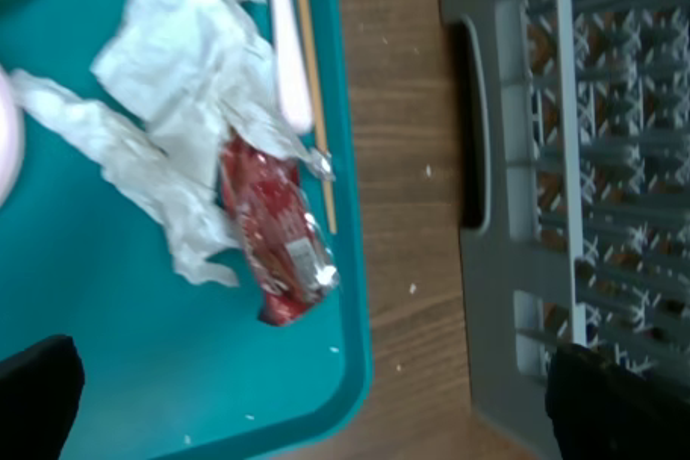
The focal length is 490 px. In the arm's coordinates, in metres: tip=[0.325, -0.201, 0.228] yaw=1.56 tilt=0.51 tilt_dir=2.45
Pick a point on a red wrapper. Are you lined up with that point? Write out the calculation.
Red wrapper: pixel (292, 268)
Spot straight below the gripper: (200, 226)
Gap right in the picture ≈ 0.053 m
Gap up in the picture ≈ -0.026 m
Picture right, in the arm's axes = (cos(yaw), sin(yaw)) = (cos(1.56), sin(1.56)) = (0.011, 1.000)
Picture up, in the arm's axes = (-sin(yaw), cos(yaw)) = (-1.000, 0.011)
Move = gap right × picture right + gap up × picture up = 0.053 × (0.011, 1.000) + (-0.026) × (-1.000, 0.011) = (0.027, 0.053) m
Goal = tip + move = (0.325, -0.201) + (0.027, 0.053) = (0.352, -0.148) m
Length of the move = √(0.027² + 0.053²) = 0.059 m
Lined up (within 0.02 m)? 0.059 ≥ 0.02, so no
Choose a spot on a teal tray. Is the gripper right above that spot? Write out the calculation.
Teal tray: pixel (226, 383)
Spot straight below the gripper: (200, 226)
Gap right in the picture ≈ 0.021 m
Gap up in the picture ≈ -0.114 m
Picture right, in the arm's axes = (cos(yaw), sin(yaw)) = (cos(1.56), sin(1.56)) = (0.011, 1.000)
Picture up, in the arm's axes = (-sin(yaw), cos(yaw)) = (-1.000, 0.011)
Move = gap right × picture right + gap up × picture up = 0.021 × (0.011, 1.000) + (-0.114) × (-1.000, 0.011) = (0.114, 0.020) m
Goal = tip + move = (0.325, -0.201) + (0.114, 0.020) = (0.439, -0.181) m
Length of the move = √(0.114² + 0.020²) = 0.116 m
Lined up (within 0.02 m)? 0.116 ≥ 0.02, so no
